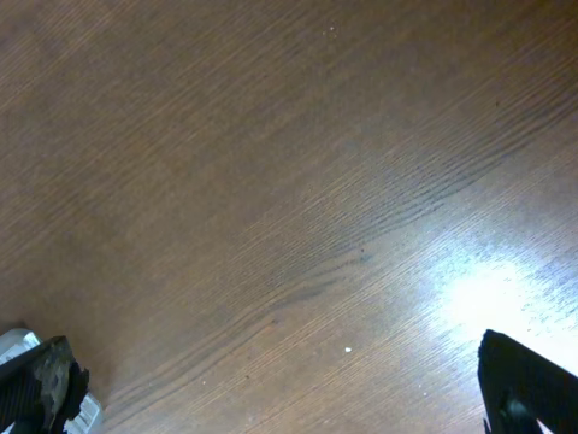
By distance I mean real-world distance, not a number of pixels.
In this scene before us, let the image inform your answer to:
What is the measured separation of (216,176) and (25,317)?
8.10 inches

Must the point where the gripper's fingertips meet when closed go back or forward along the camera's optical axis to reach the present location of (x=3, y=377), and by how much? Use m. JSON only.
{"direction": "back", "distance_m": 0.025}

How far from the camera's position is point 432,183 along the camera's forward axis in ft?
1.103

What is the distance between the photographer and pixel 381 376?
0.360m

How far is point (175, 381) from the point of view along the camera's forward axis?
342 mm

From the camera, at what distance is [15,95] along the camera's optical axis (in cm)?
29.2

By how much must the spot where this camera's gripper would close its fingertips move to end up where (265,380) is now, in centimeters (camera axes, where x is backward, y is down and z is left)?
(-25.5, 11.2, 1.5)

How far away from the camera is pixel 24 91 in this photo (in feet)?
0.959

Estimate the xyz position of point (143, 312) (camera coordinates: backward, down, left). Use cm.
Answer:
(-32.9, 8.3, 12.6)

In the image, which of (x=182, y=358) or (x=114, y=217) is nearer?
(x=114, y=217)

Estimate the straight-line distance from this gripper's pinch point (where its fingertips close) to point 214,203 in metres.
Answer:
0.237

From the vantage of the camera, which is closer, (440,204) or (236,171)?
(236,171)

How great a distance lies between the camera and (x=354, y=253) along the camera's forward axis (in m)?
0.339

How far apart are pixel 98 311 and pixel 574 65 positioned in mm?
447

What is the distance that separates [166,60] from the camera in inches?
11.81

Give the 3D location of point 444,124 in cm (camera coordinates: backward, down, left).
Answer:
(-32.9, -7.6, -12.7)

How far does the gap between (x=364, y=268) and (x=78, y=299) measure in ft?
0.809

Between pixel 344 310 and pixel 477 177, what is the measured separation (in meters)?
0.159

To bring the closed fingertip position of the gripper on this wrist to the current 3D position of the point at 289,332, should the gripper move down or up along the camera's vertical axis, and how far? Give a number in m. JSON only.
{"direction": "down", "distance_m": 0.067}

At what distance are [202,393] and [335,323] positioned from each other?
13.5 cm

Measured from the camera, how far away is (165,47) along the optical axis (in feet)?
0.979

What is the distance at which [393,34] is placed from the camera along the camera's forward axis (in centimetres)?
31.4

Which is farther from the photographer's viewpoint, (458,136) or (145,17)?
(458,136)

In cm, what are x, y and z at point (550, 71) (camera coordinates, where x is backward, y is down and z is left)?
(-33.2, -11.9, -21.3)

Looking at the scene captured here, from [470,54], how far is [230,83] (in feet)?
0.637
